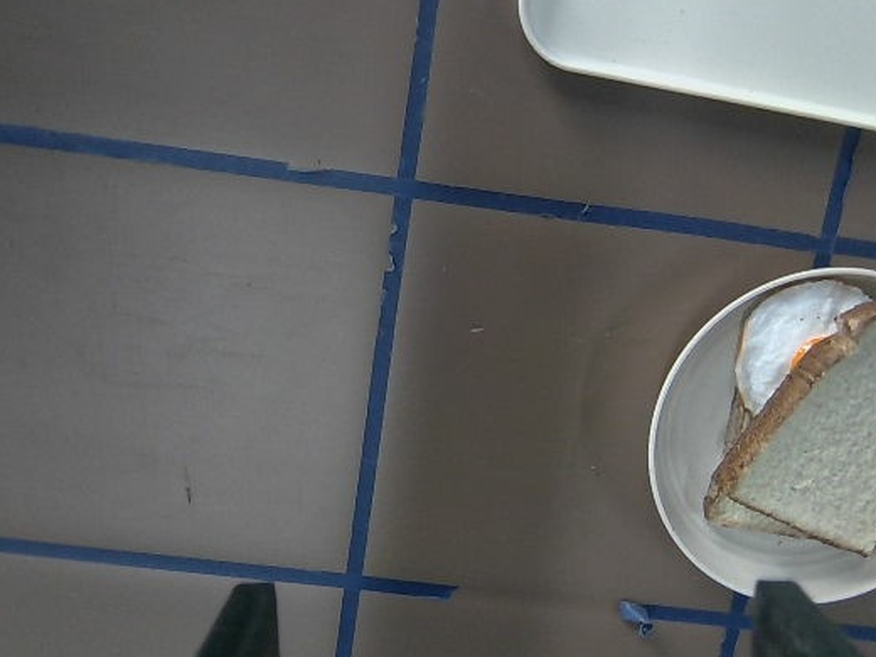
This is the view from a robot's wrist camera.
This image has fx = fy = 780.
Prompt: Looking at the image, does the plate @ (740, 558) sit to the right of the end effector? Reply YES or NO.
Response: YES

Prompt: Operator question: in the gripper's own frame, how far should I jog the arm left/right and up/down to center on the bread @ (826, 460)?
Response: Right: 7.7 in; down: 1.9 in

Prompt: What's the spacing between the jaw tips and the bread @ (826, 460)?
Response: Roughly 13.1 in

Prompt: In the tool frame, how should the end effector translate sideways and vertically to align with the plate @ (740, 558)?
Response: Right: 6.4 in; down: 4.6 in

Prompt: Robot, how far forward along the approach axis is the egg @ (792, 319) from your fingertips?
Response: Roughly 10.6 in

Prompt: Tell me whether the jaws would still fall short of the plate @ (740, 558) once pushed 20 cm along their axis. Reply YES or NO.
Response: YES

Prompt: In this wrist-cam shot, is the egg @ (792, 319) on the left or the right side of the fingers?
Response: Right

